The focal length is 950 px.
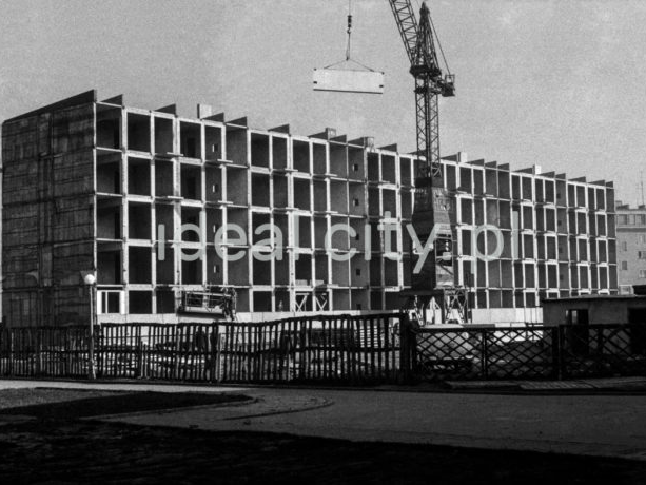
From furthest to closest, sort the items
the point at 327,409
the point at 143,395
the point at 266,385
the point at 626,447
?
the point at 266,385, the point at 143,395, the point at 327,409, the point at 626,447

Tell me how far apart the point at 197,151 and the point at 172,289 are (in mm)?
12483

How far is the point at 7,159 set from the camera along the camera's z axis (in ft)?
250

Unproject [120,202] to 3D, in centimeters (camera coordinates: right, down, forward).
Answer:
(-1559, -305, 7314)

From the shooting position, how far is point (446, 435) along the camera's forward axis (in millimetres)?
12709

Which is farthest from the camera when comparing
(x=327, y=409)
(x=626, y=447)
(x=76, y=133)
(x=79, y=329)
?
(x=76, y=133)

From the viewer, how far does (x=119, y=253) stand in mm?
74016

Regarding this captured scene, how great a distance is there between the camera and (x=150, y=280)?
75482 millimetres

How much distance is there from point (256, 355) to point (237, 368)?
0.94m

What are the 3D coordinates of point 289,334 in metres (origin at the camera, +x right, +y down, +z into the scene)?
(-0.93, 2.54, 26.05)

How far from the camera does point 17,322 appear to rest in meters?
75.5

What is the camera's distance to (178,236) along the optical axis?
3000 inches

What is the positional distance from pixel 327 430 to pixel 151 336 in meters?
17.3

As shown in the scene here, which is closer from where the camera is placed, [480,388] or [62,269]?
[480,388]

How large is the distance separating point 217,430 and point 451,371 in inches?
472

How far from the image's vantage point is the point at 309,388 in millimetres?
24228

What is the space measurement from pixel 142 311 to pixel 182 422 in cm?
6234

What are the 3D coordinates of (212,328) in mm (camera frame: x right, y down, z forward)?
(-3314, 2573, 28385)

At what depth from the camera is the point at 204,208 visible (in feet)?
262

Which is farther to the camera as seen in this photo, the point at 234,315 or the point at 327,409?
the point at 234,315

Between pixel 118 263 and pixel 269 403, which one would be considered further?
pixel 118 263

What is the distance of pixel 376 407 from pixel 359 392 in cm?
473

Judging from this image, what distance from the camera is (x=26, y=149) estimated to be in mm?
74510
